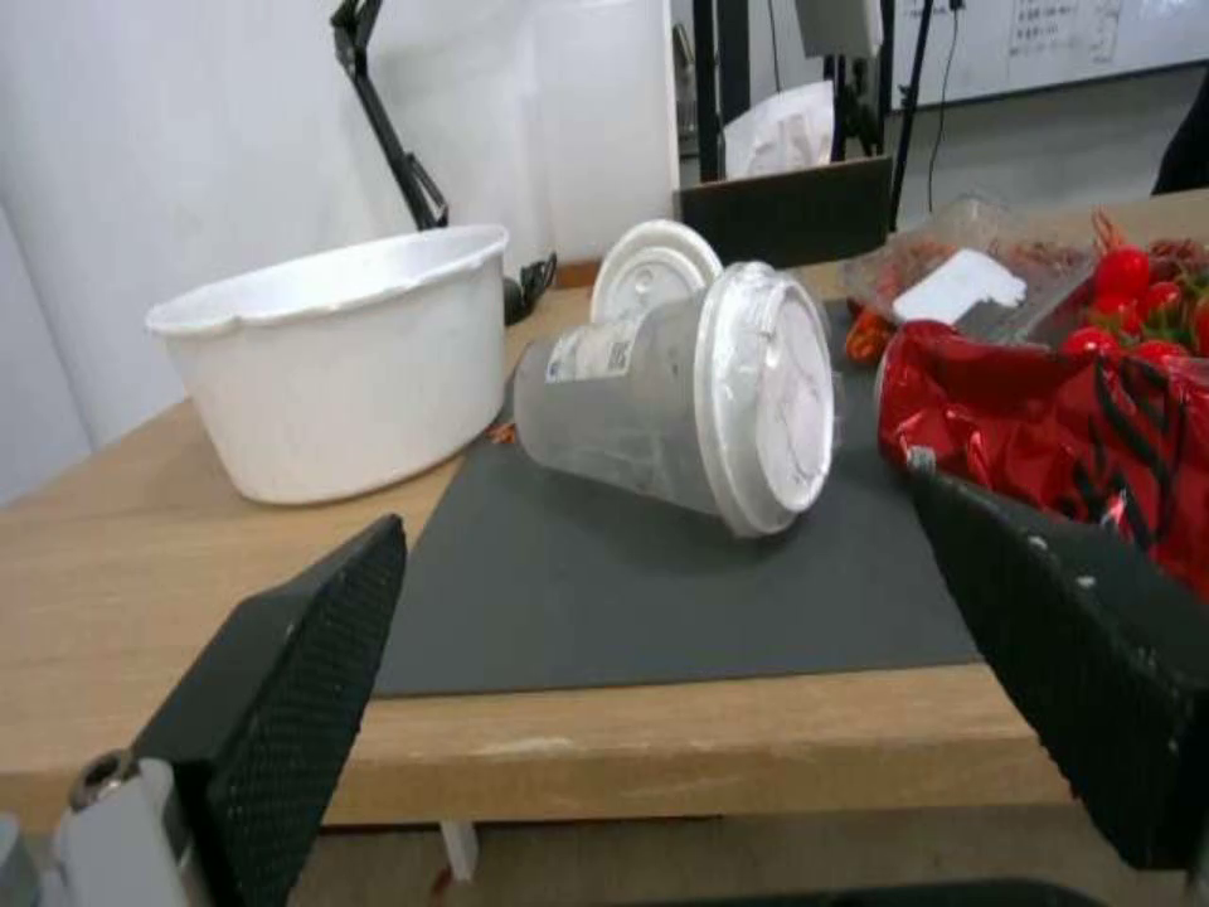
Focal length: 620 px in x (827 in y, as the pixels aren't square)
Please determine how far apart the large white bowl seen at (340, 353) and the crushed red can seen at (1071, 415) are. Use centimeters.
32.2 centimeters.
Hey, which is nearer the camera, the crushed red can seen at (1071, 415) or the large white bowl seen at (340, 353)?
The crushed red can.
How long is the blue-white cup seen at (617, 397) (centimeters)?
12.9 centimeters.
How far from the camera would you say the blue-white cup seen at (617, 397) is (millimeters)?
267 millimeters.
